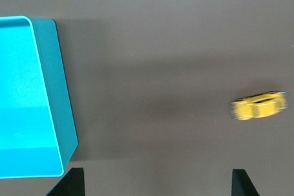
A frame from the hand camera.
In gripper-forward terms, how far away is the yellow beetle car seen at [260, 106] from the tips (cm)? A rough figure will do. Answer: 36
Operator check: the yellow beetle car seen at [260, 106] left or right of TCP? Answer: right
